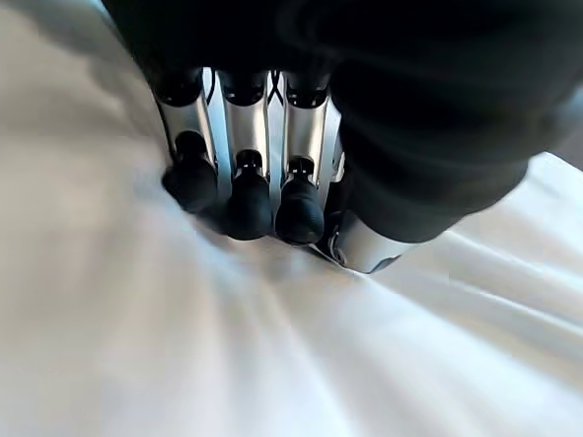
Who is nearer to the camera, the surface at 18,170 or the surface at 443,199?
the surface at 443,199
How far is the surface at 30,297 from where the picture was taken in meters?
0.13 meters
How much distance separates the camera from the surface at 148,79 in meters?
0.11 meters
What's the distance from my viewpoint to the surface at 87,89 in meters?
0.18 meters
Estimate, in the real 3D scene, the distance from the surface at 327,79 to the surface at 345,168. In meters, please.
0.04 meters
